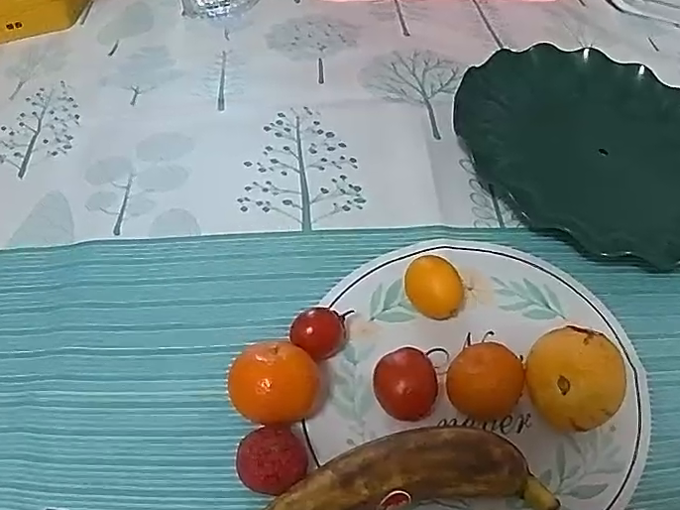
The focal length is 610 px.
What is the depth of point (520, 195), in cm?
37.4
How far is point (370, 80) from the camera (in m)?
0.47
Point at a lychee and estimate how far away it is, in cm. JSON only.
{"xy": [270, 459], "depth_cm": 27.8}
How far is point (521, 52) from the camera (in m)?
0.46
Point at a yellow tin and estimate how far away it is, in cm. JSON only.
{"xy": [12, 6], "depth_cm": 51.1}
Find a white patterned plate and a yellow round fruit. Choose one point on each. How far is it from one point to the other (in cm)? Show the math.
White patterned plate: at (624, 457), depth ≈ 30.2 cm
Yellow round fruit: at (575, 378), depth ≈ 27.7 cm
Gap across the image ≈ 6.2 cm
Depth gap = 30.2 − 27.7 = 2.5 cm
Total distance = √(gap across the image² + depth gap²) = √(6.2² + 2.5²) = 6.7 cm
